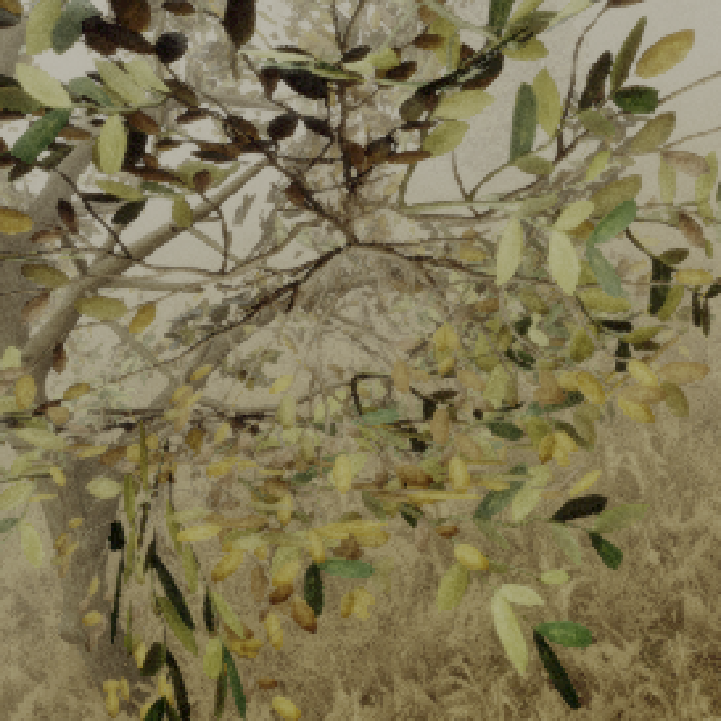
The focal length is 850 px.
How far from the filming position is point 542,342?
14.4 ft

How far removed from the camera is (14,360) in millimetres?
2255

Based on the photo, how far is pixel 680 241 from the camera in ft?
34.3

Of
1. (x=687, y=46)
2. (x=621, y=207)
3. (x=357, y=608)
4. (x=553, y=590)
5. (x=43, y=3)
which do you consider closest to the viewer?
(x=43, y=3)

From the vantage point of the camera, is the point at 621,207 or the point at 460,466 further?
the point at 460,466

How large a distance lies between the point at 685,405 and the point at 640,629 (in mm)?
3961

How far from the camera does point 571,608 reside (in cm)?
495

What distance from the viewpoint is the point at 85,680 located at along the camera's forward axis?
5598 millimetres

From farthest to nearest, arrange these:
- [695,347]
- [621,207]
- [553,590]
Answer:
[695,347], [553,590], [621,207]

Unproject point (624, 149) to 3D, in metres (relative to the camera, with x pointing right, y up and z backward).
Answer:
(1.60, 1.30, -5.20)

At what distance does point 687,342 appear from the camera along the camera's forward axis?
25.4 ft

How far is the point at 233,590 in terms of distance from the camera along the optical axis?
20.0 ft

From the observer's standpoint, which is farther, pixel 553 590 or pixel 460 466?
pixel 553 590

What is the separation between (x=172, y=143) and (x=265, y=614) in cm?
120

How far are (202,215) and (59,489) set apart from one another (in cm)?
270

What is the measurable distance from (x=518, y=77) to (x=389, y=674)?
1342cm

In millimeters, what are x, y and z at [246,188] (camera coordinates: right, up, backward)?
(-4330, 6471, -31503)

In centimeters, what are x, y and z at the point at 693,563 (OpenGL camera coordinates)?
(190, -116, -493)

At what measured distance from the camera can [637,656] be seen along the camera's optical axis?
186 inches

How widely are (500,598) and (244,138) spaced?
1104mm

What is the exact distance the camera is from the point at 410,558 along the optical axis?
569 centimetres

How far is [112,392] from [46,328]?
69.6 inches

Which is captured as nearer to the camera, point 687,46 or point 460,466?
point 687,46
